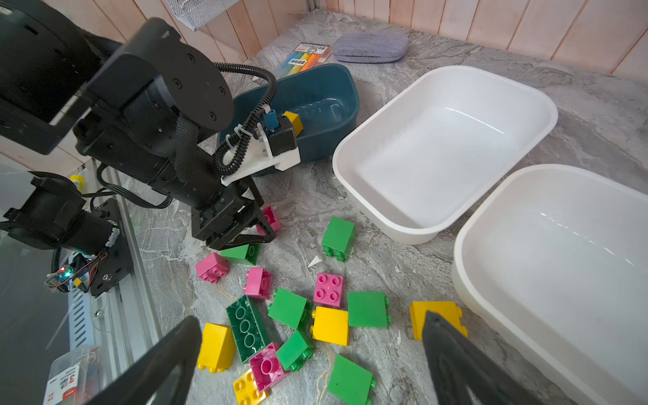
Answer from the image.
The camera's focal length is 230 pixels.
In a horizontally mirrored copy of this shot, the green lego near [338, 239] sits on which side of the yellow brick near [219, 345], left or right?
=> Left.
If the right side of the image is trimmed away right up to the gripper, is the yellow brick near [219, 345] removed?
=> No.
